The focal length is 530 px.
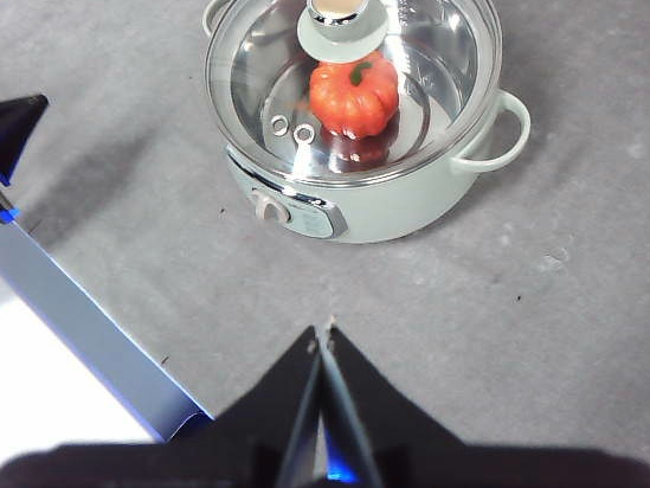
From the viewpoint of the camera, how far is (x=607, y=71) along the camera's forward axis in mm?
545

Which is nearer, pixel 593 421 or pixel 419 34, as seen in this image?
pixel 593 421

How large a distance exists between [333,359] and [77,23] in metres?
0.72

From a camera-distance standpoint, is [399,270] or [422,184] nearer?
[422,184]

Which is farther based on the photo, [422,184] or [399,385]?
[399,385]

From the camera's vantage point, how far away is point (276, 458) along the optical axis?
71 mm

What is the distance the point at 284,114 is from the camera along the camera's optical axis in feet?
1.75

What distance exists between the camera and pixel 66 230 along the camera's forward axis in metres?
0.57

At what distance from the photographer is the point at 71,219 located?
22.61 inches

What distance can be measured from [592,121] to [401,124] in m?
0.19

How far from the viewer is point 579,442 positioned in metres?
0.43

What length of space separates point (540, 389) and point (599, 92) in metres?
0.30

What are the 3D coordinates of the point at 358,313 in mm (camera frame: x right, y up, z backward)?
(31, -64, -495)

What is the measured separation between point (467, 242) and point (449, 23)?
0.640ft

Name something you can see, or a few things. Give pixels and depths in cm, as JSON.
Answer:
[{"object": "orange pumpkin", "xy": [353, 96], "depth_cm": 45.7}, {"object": "pot", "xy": [409, 210], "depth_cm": 43.9}, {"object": "lid", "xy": [348, 74], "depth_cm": 45.4}]

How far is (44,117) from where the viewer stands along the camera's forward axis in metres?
0.63

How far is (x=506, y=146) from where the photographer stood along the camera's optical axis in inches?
20.95

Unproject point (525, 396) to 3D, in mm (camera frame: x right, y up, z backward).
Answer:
(166, -126, -448)
